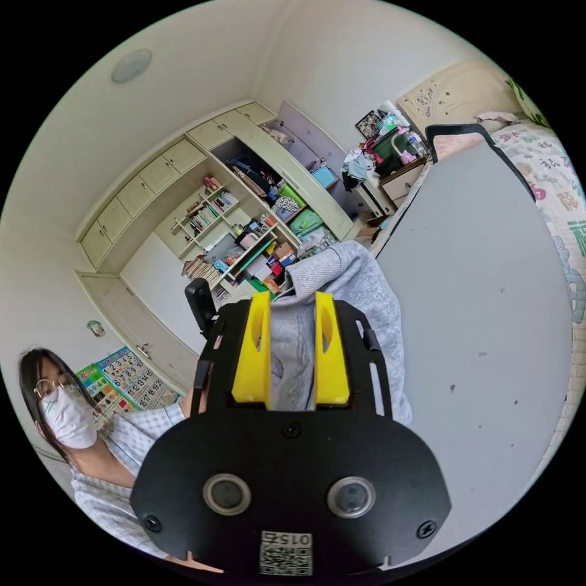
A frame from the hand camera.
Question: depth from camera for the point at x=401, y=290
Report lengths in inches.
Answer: 12.0 in

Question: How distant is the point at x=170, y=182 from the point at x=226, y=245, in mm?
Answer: 1180 mm

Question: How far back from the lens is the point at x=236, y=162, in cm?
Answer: 186.5 cm

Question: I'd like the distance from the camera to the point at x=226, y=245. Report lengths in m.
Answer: 2.241 m

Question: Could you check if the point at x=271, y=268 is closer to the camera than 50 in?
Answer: No

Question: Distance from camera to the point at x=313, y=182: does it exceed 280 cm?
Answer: No

